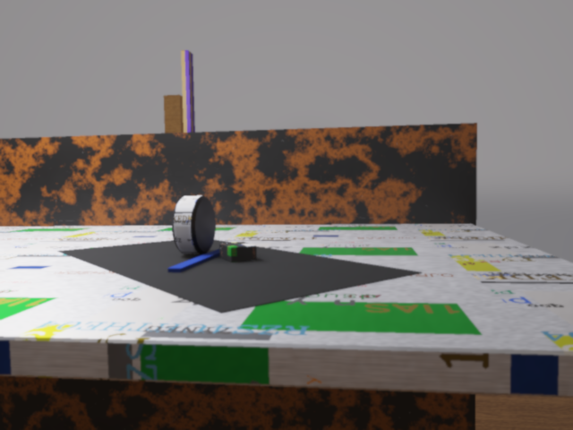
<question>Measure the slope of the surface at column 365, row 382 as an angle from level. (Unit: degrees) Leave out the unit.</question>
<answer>89</answer>
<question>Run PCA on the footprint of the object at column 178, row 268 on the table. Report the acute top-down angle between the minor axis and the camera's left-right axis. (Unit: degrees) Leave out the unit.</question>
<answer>13</answer>
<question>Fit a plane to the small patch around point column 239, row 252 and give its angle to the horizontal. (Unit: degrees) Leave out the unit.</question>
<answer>89</answer>
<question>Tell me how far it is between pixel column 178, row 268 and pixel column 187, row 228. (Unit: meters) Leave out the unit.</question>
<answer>0.112</answer>
